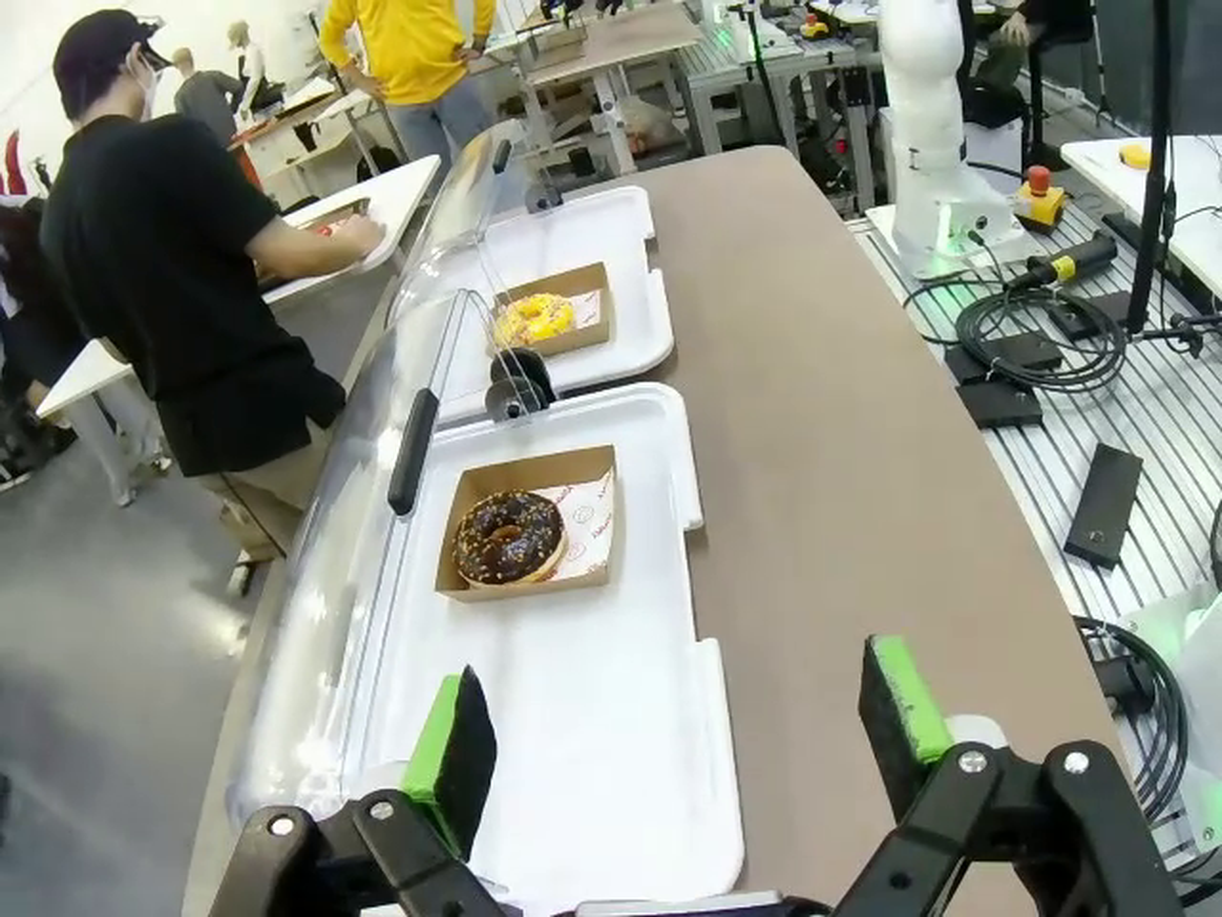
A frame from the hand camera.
<question>In terms of depth, which comes first from the camera: the black handle at pixel (405,478) or the chocolate donut?
(a) the chocolate donut
(b) the black handle</question>
<answer>b</answer>
<question>depth of the white plastic tray at pixel (613,803)
(a) 0.180m
(b) 0.393m</question>
<answer>b</answer>
<question>is the chocolate donut thinner than 0.042m across
(a) Yes
(b) No</question>
<answer>b</answer>
